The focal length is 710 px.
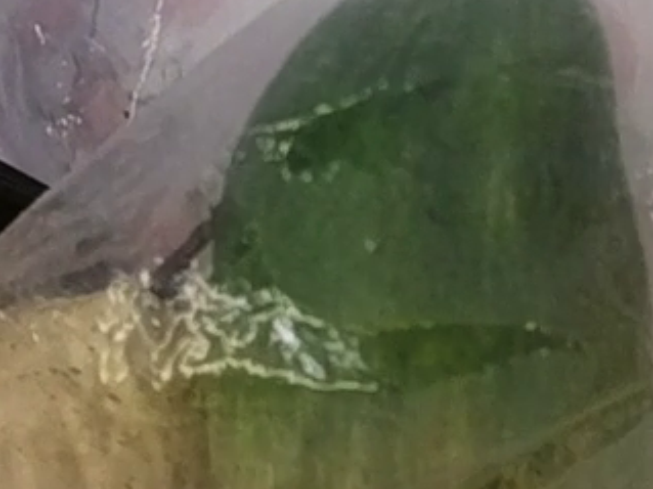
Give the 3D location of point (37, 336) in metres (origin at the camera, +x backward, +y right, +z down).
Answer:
(-0.098, -0.042, 0.014)

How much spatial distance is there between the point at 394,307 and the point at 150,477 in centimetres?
4.3

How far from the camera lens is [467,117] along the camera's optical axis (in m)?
0.077

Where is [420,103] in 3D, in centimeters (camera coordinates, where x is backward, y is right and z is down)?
(-7.9, 1.1, -1.6)

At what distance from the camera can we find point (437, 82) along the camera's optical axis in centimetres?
7.9

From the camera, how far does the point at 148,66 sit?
0.532ft

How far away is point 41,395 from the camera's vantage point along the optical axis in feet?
0.304

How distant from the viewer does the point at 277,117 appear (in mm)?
86

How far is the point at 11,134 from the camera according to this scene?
18.8cm

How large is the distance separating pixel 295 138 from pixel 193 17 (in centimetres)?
8.9

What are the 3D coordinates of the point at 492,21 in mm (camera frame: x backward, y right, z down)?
(-81, 20, -27)

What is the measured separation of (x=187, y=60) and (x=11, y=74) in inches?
2.85

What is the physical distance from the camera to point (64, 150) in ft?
0.571

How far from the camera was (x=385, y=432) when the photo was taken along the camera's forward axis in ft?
0.244

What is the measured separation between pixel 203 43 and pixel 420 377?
10.6 centimetres

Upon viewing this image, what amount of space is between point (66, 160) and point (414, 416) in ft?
0.430

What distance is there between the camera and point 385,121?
0.079 m

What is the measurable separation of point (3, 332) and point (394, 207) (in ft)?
0.205
